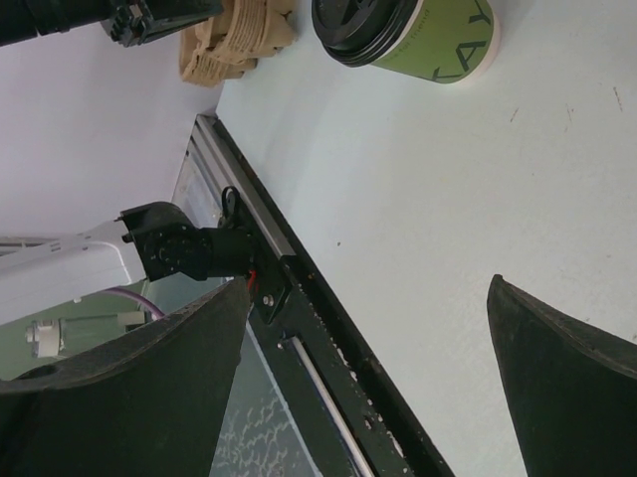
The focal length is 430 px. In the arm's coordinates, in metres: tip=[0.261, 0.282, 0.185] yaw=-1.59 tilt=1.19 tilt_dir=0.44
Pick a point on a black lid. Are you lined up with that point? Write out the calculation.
Black lid: at (350, 20)
Where the gripper would land if lowered straight down: (574, 283)
Gap right in the picture ~ -0.074 m
Gap up in the picture ~ 0.156 m
Picture right, in the arm's axes = (cos(yaw), sin(yaw)) = (cos(-1.59), sin(-1.59)) = (-0.019, -1.000)
Picture up, in the arm's axes = (-sin(yaw), cos(yaw)) = (1.000, -0.019)
Move = gap right * picture right + gap up * picture up = -0.074 * (-0.019, -1.000) + 0.156 * (1.000, -0.019) = (0.157, 0.071) m
Target = tip + move = (0.261, 0.282) + (0.157, 0.071) = (0.418, 0.353) m
Distance to move = sqrt(0.157**2 + 0.071**2) = 0.172 m
Lined up (within 0.02 m)? 0.172 >= 0.02, so no
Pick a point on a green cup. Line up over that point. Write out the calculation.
Green cup: at (427, 39)
Where the gripper would land if lowered straight down: (574, 283)
Gap right in the picture ~ -0.050 m
Gap up in the picture ~ 0.149 m
Picture right, in the arm's axes = (cos(yaw), sin(yaw)) = (cos(-1.59), sin(-1.59)) = (-0.019, -1.000)
Picture up, in the arm's axes = (-sin(yaw), cos(yaw)) = (1.000, -0.019)
Move = gap right * picture right + gap up * picture up = -0.050 * (-0.019, -1.000) + 0.149 * (1.000, -0.019) = (0.150, 0.047) m
Target = tip + move = (0.261, 0.282) + (0.150, 0.047) = (0.411, 0.329) m
Distance to move = sqrt(0.150**2 + 0.047**2) = 0.157 m
Lined up before moving (within 0.02 m)? 0.157 >= 0.02, so no
